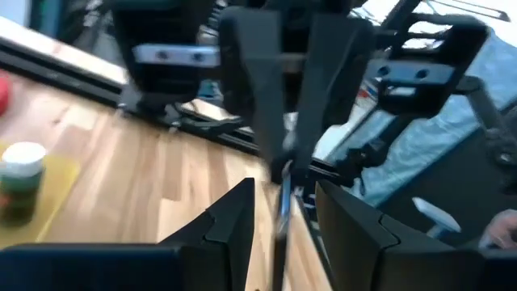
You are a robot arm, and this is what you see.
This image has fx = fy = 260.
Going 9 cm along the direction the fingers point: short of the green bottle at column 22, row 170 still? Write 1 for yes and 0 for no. 1
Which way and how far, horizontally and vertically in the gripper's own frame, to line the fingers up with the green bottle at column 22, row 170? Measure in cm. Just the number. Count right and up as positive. (-23.8, -5.0)
